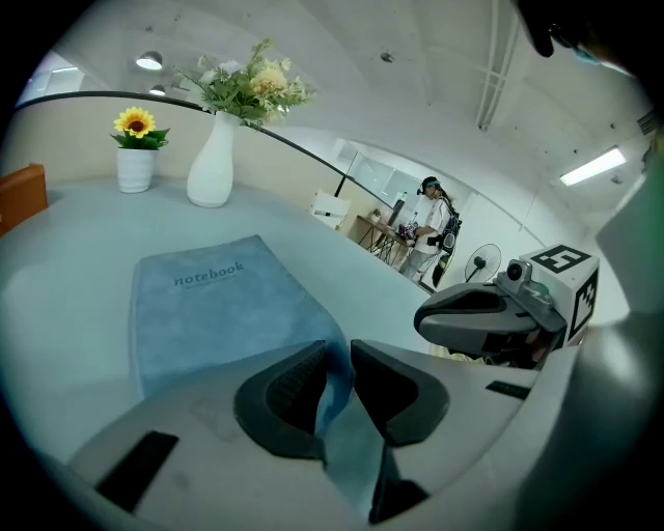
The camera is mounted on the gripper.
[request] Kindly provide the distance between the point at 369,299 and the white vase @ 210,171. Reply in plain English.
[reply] Straight line: 1.3 feet.
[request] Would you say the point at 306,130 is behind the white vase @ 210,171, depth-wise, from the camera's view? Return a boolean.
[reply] true
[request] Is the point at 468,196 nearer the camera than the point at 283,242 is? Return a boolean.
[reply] false
